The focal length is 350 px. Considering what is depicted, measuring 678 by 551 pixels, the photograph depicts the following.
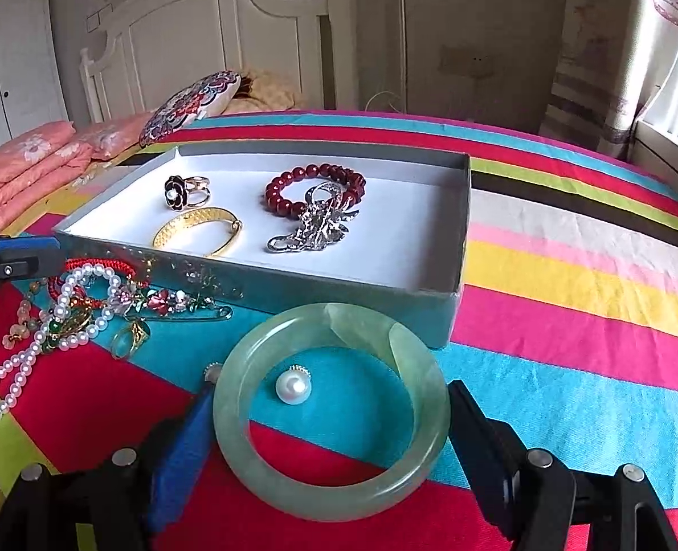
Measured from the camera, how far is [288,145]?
11.76 inches

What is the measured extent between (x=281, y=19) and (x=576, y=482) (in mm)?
1348

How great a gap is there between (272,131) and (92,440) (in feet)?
1.412

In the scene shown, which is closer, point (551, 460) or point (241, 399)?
point (551, 460)

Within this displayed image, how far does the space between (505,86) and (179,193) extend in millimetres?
1070

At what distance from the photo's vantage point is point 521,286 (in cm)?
17.9

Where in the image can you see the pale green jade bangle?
(330,414)

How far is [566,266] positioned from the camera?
7.52 inches

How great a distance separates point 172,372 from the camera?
0.145 meters

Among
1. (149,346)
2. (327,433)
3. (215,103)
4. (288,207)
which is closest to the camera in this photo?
(327,433)

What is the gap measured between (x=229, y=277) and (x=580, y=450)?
0.570ft

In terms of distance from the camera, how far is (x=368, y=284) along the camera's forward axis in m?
0.137

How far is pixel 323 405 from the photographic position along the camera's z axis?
13.1 cm

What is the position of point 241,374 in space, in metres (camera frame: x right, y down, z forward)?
(-0.033, 0.033, 0.112)

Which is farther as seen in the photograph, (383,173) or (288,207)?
(383,173)

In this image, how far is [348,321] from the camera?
13.0cm

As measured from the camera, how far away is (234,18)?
3.329 feet

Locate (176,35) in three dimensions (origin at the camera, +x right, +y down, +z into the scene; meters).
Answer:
(-0.669, -1.027, 1.110)
